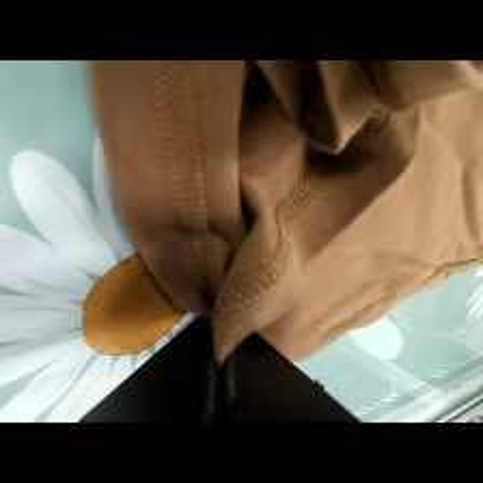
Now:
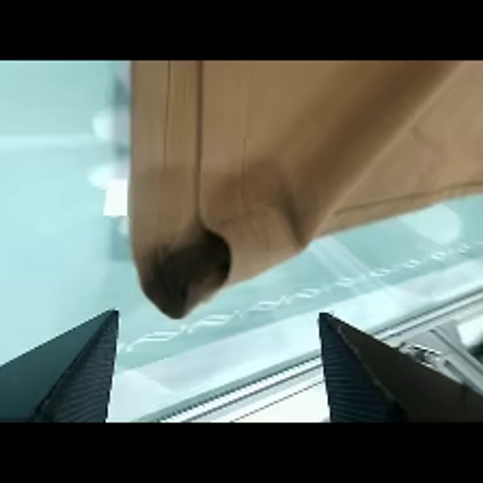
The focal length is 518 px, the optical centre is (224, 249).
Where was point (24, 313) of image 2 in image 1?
out of view
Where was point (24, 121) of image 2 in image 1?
out of view
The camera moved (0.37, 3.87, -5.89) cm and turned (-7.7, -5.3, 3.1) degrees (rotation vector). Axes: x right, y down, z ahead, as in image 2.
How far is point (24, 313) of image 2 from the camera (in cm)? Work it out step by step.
In image 1: out of view, so can't triangulate
Depth ≈ 21.7 cm
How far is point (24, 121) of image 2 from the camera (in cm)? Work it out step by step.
In image 1: out of view, so can't triangulate
Depth ≈ 17.1 cm
